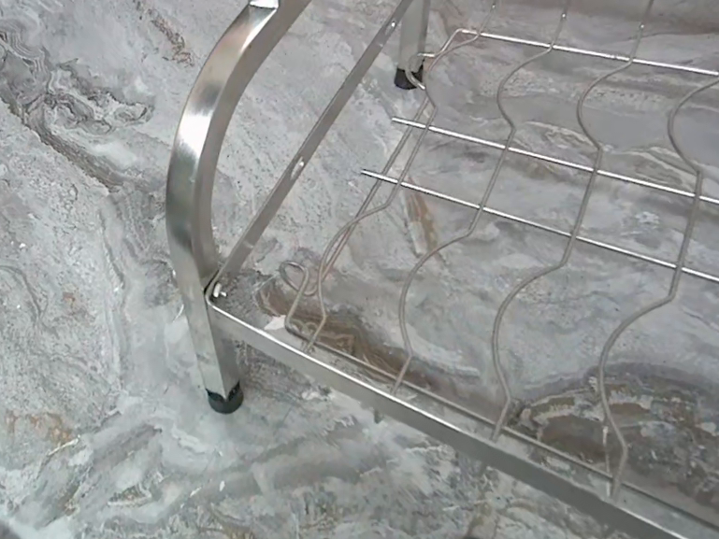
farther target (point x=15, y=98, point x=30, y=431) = point x=15, y=98
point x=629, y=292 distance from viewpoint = 13.3 inches
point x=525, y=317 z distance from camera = 12.9 inches
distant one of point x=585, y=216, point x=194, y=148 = point x=585, y=216
